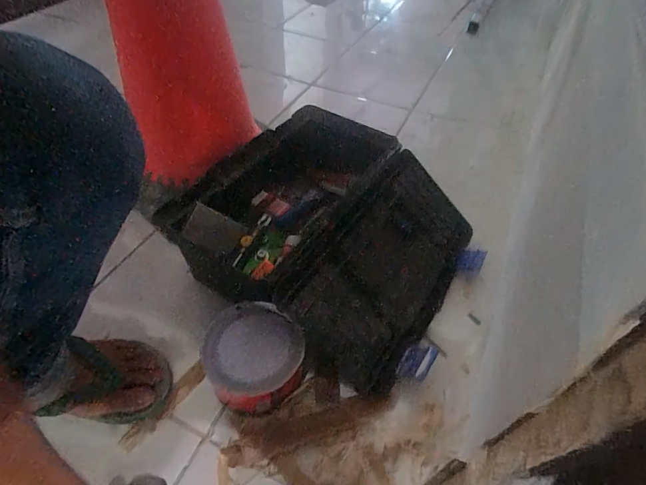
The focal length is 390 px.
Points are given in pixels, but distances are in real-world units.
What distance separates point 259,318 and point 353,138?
0.371 m

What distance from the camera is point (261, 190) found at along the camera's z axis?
0.697 m

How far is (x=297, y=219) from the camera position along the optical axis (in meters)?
0.706

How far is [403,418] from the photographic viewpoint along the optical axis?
0.511 metres

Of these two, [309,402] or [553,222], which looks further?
[553,222]

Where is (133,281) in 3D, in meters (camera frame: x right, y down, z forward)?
(-0.314, 0.064, 0.645)

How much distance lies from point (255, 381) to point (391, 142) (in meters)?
0.450

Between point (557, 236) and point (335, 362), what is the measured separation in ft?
1.417

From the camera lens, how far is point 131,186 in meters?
0.339

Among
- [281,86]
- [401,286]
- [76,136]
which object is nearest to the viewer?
[76,136]

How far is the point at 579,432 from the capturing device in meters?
0.173

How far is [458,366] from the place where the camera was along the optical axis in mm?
579

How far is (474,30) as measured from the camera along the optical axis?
4.625 feet

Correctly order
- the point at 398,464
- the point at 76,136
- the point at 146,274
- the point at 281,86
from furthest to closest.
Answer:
the point at 281,86 > the point at 146,274 > the point at 398,464 > the point at 76,136

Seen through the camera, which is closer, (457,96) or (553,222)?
(553,222)

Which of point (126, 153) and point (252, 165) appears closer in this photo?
point (126, 153)

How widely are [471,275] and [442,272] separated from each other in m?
0.053

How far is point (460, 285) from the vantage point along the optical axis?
0.650 meters

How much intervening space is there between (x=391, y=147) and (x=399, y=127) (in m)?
0.465

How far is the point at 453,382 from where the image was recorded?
1.866ft

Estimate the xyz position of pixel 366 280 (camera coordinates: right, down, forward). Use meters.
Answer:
(0.063, 0.054, 0.561)

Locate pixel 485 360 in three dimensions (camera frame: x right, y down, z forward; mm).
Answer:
(243, 176, 584)

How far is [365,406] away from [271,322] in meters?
0.167
